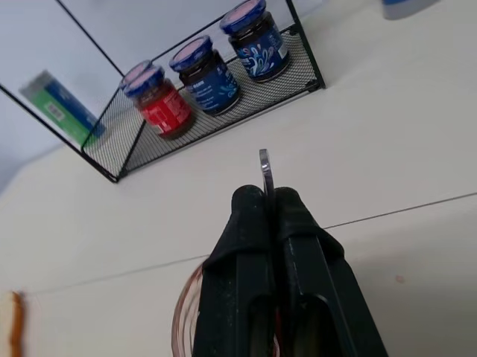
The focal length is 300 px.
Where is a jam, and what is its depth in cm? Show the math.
Position in the image: (206, 77)
Endpoints: (187, 89), (226, 65)
Size in the image = √((226 - 187)² + (89 - 65)²) = 46 px
Physical size ≈ 5.3 cm
Distance = focal length · physical size / size in the image = 300 · 5.3 / 46 = 34.6 cm
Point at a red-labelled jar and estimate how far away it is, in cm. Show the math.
Position in the image: (165, 109)
Endpoints: (139, 75), (184, 133)
Size in the image = √((184 - 139)² + (133 - 75)²) = 73 px
Physical size ≈ 8.7 cm
Distance = focal length · physical size / size in the image = 300 · 8.7 / 73 = 35.8 cm
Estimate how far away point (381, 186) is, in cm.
19.1
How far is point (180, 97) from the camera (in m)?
0.380
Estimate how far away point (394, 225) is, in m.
0.171
